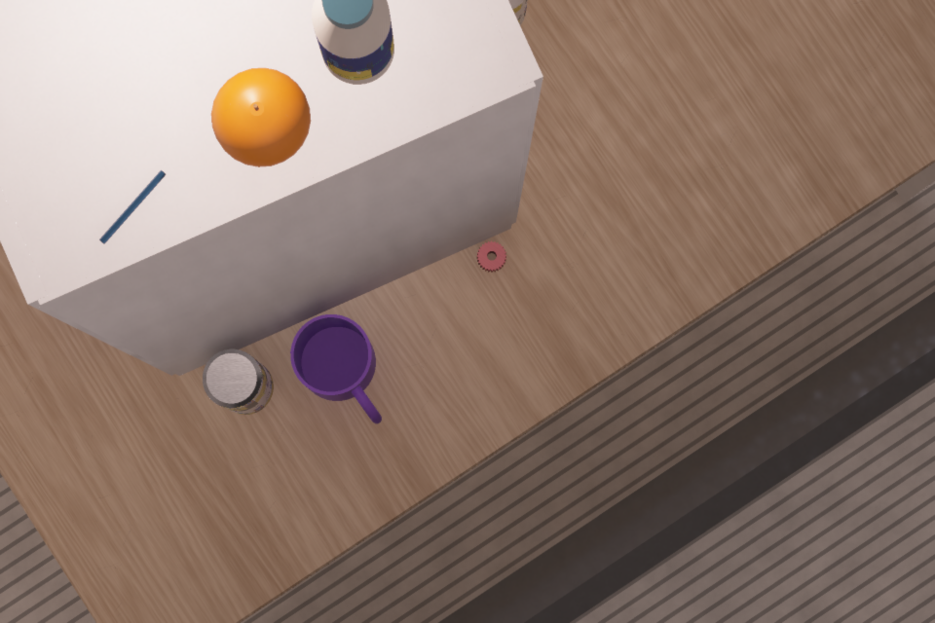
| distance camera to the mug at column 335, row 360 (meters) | 2.09 |
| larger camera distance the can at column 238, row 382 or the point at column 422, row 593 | point at column 422, row 593 |
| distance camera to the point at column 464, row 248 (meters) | 2.10 |
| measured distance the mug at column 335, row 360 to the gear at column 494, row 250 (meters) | 0.18 |
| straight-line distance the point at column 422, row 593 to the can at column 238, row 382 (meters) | 0.95 |
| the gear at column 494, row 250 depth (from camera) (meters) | 2.08 |
